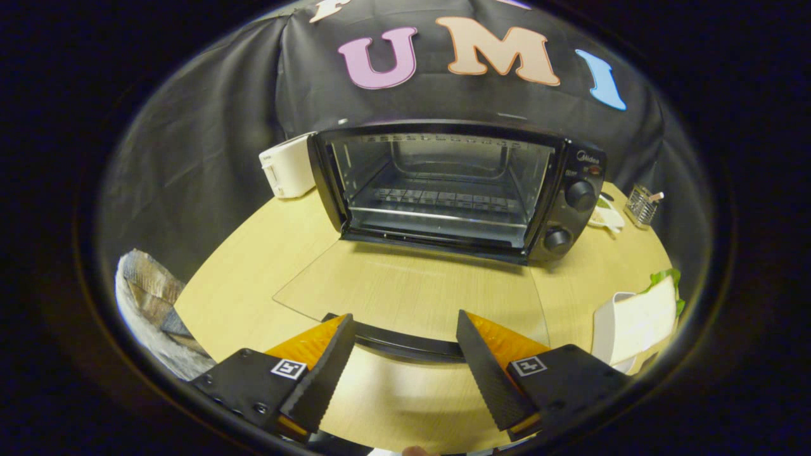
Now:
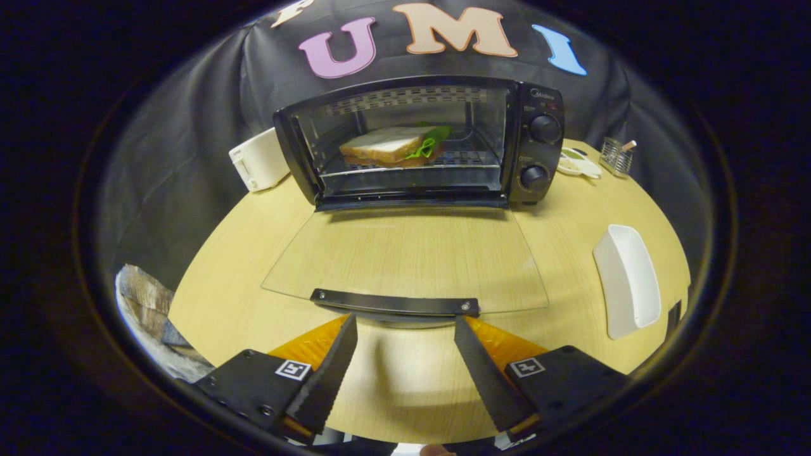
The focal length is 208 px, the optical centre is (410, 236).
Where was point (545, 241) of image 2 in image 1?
[553, 300]
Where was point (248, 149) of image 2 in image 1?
[278, 156]
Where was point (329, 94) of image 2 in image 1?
[366, 127]
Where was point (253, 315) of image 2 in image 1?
[265, 328]
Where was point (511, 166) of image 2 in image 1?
[538, 226]
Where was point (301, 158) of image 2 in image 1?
[332, 187]
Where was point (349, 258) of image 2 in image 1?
[367, 293]
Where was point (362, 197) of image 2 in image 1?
[388, 234]
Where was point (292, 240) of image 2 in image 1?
[313, 262]
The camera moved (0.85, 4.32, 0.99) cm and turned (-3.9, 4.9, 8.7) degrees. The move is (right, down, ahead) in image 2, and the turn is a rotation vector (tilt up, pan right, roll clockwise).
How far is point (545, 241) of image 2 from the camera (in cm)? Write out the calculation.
Match in image 1: (553, 300)
Lens distortion: too large to triangulate
Depth ≈ 21.1 cm
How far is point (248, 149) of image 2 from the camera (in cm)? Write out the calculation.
Match in image 1: (278, 156)
Lens distortion: too large to triangulate
Depth ≈ 33.8 cm
